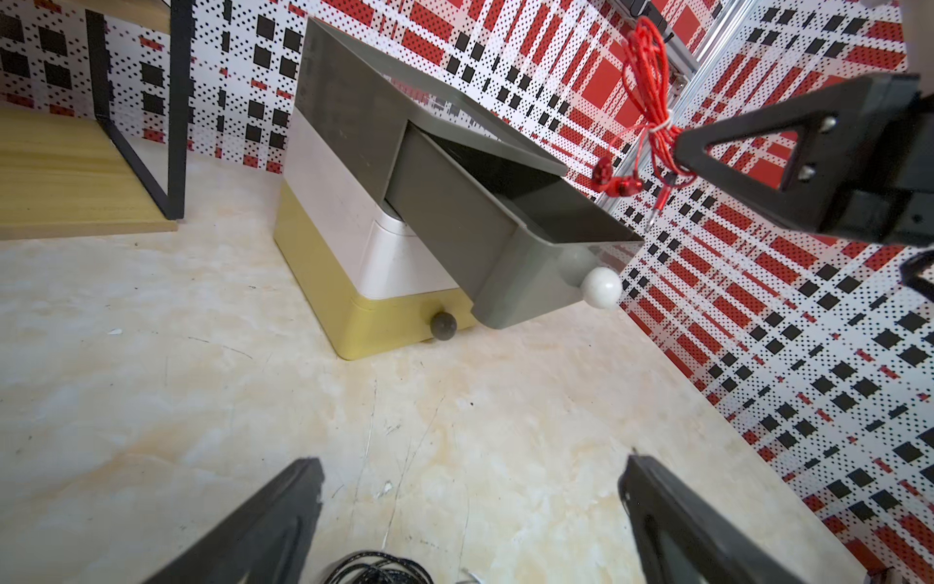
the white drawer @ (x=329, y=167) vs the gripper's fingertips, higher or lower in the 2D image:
higher
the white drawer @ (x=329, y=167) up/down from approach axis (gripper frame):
48 mm up
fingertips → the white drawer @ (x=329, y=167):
270 mm
